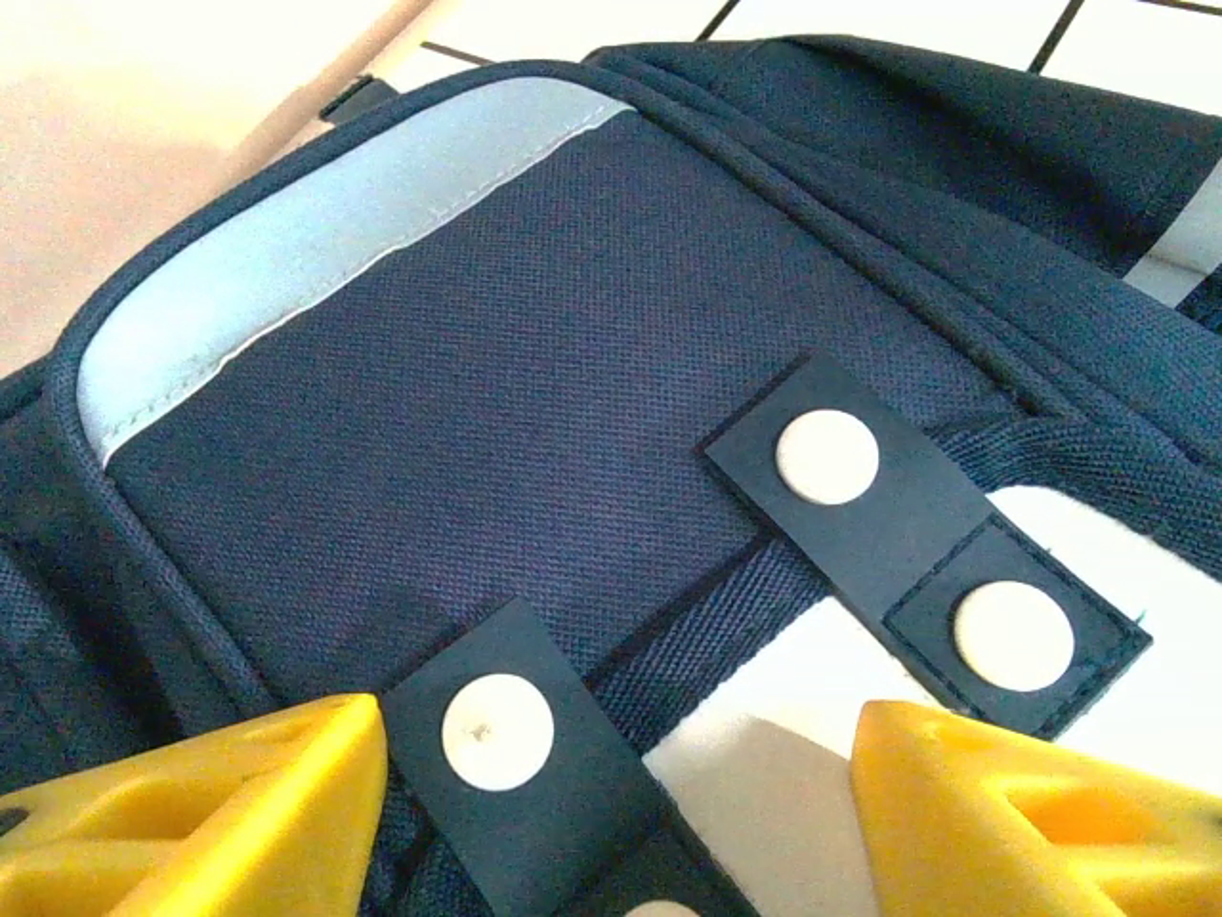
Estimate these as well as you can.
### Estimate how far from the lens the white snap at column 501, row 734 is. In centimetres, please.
Somewhere near 9.6 cm.

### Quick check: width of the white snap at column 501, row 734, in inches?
I'd put it at 0.5 in.

